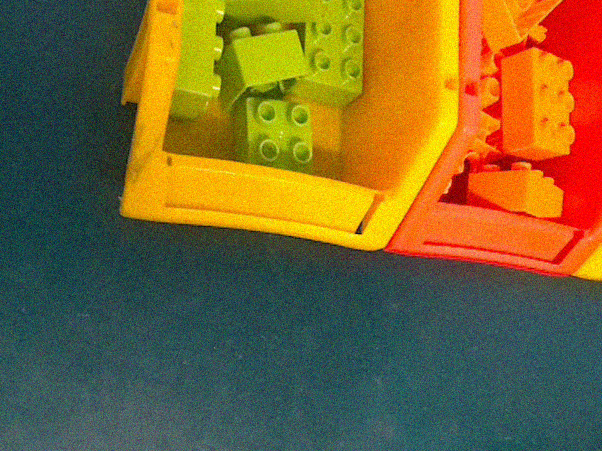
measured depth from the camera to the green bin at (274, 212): 242 millimetres
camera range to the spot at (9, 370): 221 millimetres
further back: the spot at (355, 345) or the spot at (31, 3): The spot at (355, 345)
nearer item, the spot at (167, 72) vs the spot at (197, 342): The spot at (167, 72)
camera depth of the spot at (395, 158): 249 millimetres
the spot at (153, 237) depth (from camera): 252 millimetres
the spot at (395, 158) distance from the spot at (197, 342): 115 millimetres
